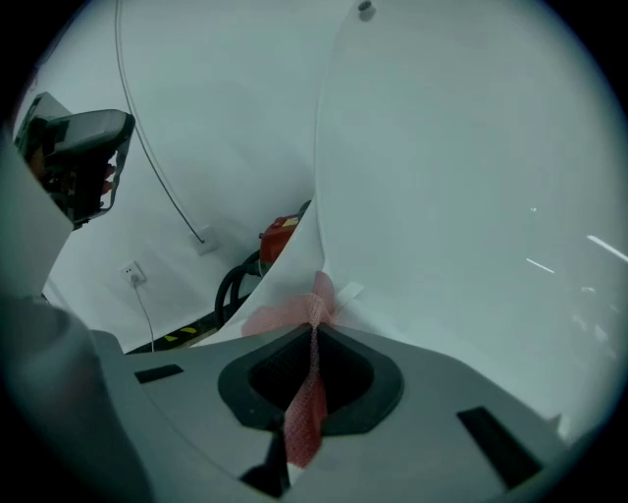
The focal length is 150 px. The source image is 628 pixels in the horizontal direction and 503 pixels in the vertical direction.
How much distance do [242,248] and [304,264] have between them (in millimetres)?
519

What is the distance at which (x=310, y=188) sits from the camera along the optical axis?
690 mm

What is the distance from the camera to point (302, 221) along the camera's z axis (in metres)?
0.17

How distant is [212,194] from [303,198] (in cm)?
39.6

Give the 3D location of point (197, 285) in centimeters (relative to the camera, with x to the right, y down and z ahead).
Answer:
(-49.9, 14.6, 52.6)

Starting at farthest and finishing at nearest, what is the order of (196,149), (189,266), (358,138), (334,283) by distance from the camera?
(189,266)
(196,149)
(334,283)
(358,138)

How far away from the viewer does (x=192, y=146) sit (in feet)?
1.23

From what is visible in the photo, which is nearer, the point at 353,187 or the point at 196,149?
the point at 353,187

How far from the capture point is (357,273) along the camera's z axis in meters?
0.15

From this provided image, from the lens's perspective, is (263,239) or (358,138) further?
(263,239)

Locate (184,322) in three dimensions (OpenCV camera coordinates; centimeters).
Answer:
(-60.5, 33.3, 51.6)

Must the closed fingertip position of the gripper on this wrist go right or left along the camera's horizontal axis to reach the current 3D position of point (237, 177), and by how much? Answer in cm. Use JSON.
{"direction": "left", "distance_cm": 29.5}

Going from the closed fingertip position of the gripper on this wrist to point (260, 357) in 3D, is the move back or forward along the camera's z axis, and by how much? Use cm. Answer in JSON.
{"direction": "back", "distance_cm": 4.7}

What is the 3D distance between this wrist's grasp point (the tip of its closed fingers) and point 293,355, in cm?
3.0

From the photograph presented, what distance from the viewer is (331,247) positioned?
15.9 cm

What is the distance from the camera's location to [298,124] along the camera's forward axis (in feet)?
1.81

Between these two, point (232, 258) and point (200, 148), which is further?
point (232, 258)

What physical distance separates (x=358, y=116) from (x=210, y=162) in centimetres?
58.2

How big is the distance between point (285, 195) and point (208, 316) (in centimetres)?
66.9

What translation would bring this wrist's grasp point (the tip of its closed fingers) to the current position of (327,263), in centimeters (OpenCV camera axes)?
(2.0, -3.8, 6.0)

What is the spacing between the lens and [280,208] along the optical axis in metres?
0.64

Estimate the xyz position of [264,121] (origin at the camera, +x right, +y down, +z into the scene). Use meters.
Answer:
(-0.207, -0.526, 0.472)

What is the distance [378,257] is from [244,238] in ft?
1.93

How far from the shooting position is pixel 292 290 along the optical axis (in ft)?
0.57

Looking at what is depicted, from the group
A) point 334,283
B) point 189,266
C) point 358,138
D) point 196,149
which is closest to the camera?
point 358,138

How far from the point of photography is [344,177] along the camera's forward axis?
12.4 centimetres
